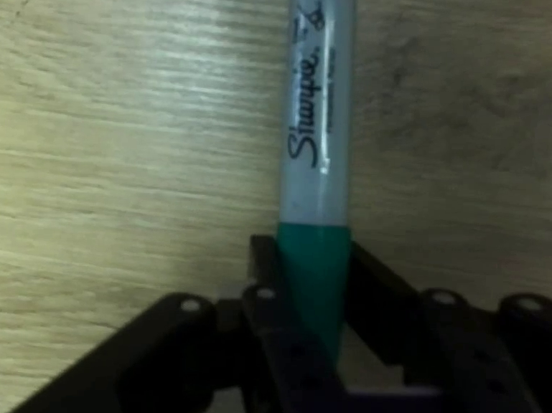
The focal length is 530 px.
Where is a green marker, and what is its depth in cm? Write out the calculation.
Location: (315, 236)
Edge pixels: (282, 161), (348, 162)
Span in pixels = √((348 - 282)² + (162 - 161)²) = 66 px
Physical span ≈ 1.8 cm
Depth = focal length · physical span / span in pixels = 530 · 1.8 / 66 = 14.5 cm
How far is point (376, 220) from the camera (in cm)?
17.5
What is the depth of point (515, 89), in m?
0.167
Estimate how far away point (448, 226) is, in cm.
17.3
